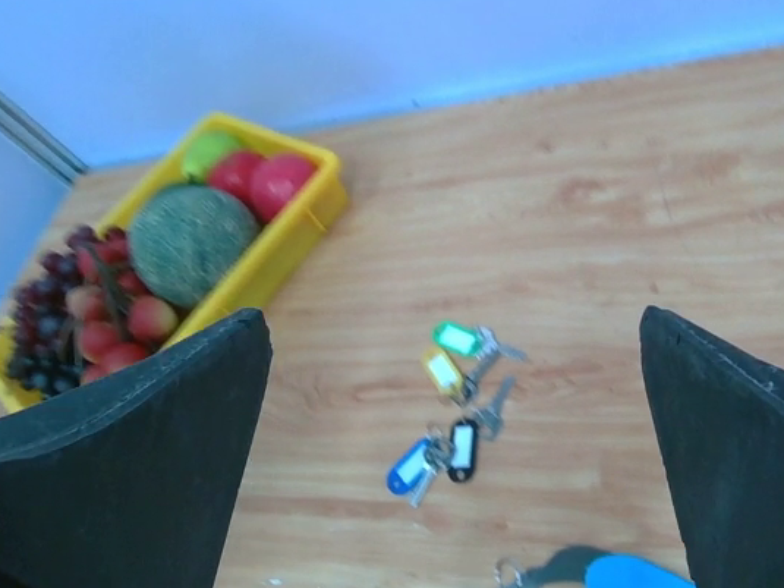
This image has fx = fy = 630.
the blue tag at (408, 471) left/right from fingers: 0.030 m left
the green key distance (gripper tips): 0.378 m
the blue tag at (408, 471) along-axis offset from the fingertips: 0.089 m
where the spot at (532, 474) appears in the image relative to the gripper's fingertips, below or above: below
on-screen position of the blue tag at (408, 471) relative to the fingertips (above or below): below
